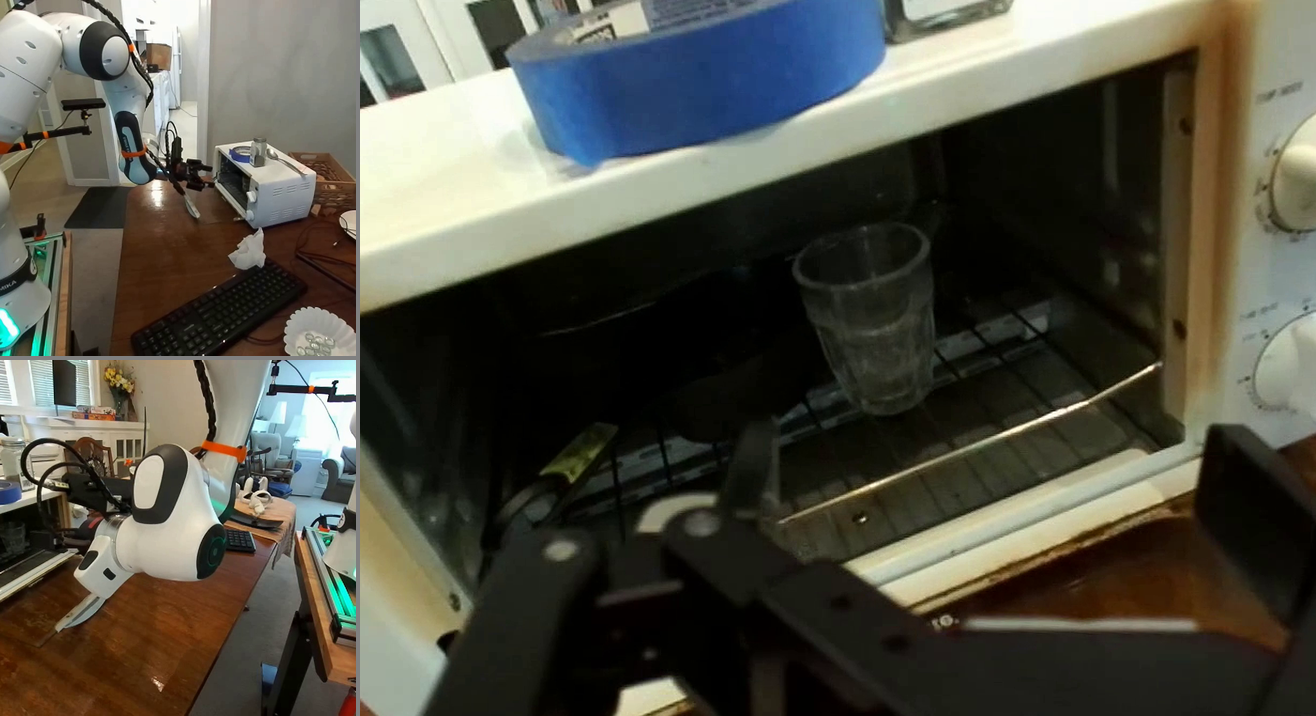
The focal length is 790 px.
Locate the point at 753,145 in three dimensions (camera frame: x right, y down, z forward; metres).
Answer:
(-0.021, -0.054, 0.199)

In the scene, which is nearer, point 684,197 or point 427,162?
point 684,197

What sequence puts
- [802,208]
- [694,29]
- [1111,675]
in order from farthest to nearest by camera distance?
[802,208], [694,29], [1111,675]

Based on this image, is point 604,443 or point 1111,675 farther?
point 604,443

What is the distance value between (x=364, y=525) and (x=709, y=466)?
14.6 cm

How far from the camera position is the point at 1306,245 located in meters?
0.263

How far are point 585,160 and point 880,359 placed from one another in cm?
13.4

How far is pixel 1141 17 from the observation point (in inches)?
8.51

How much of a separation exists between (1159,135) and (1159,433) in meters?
0.122

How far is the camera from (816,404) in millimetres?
369

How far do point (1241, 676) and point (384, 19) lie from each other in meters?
1.978

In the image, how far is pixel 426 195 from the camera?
0.211 meters

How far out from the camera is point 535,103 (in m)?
0.200

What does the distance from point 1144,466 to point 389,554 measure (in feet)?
0.848

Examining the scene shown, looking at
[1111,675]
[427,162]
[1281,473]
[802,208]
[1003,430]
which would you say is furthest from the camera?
[802,208]

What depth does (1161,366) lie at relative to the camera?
29.5 centimetres

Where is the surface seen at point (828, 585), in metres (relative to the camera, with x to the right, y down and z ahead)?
(-0.001, 0.027, 0.093)

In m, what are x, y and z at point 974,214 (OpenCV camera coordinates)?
(0.075, -0.079, 0.430)

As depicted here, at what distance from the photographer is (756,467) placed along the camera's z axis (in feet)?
0.440

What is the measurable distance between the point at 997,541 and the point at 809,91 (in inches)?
7.07

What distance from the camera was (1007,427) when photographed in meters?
0.350

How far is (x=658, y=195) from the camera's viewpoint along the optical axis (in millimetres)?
198

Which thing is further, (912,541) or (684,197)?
(912,541)
